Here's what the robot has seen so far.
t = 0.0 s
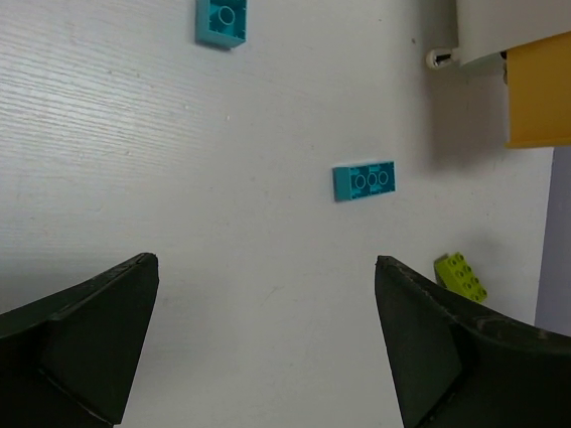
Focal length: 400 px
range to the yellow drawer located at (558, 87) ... 33.2 cm.
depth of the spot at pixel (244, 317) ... 34.1 cm.
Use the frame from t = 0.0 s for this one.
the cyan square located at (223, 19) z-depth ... 29.6 cm.
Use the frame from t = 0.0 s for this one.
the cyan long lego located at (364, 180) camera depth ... 38.3 cm.
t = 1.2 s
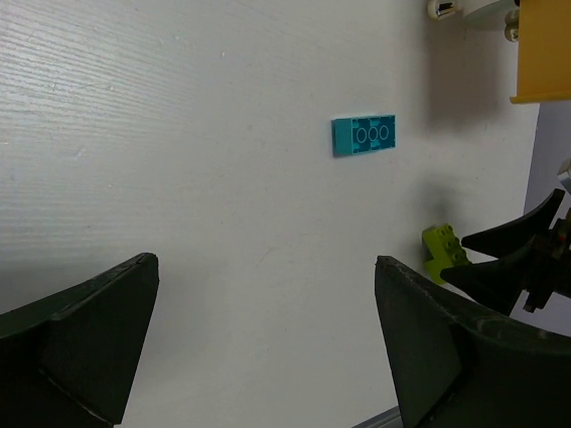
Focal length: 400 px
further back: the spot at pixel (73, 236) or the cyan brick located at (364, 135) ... The cyan brick located at (364, 135).
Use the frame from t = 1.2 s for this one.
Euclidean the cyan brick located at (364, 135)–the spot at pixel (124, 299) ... 28.4 cm.
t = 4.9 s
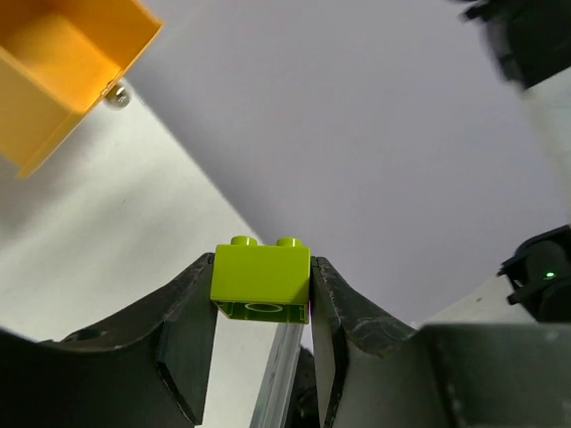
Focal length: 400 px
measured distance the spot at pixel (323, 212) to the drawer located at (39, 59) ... 50.3 cm.
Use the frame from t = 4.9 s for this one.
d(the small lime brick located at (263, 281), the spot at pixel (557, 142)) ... 29.8 cm.
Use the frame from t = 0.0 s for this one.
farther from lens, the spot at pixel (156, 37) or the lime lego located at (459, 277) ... The lime lego located at (459, 277).
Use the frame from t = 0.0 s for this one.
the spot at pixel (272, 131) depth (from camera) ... 34.3 cm.
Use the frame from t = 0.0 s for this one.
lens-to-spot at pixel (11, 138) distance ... 23.6 cm.
